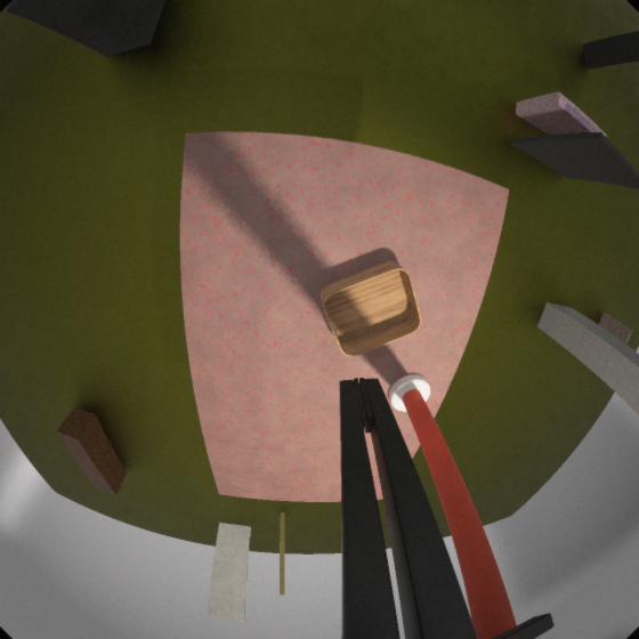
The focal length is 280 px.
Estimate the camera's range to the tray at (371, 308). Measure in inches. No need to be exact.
The camera is 19 in from the tray at (371, 308).

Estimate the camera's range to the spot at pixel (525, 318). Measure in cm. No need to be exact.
Maybe 156 cm.

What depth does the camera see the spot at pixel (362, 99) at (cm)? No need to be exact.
99 cm.

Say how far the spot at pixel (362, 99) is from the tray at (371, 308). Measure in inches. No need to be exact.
45 in or so.

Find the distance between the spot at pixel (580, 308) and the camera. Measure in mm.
1564 mm, roughly.

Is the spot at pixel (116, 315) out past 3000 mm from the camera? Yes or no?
no

